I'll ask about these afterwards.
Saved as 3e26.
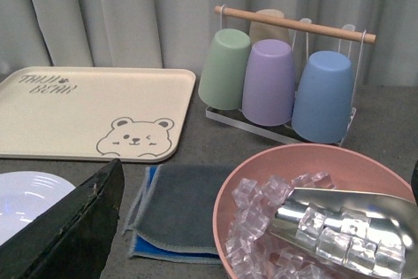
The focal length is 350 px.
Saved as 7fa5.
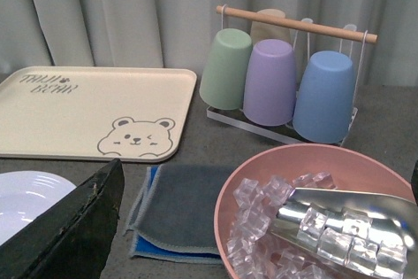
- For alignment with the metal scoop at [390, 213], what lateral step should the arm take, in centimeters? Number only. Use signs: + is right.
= 13.2
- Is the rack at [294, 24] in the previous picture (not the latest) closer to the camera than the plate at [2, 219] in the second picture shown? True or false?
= False
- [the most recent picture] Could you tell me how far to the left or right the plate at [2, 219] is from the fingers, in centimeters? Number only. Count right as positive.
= -28.4
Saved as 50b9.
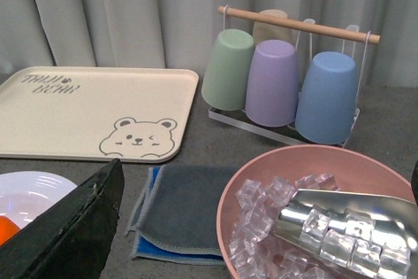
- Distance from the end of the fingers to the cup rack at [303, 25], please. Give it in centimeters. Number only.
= 43.6
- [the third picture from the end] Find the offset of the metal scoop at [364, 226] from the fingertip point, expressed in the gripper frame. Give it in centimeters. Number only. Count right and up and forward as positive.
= 11.0, -19.2, 13.3
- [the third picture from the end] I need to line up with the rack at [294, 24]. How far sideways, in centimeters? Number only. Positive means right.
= 8.1
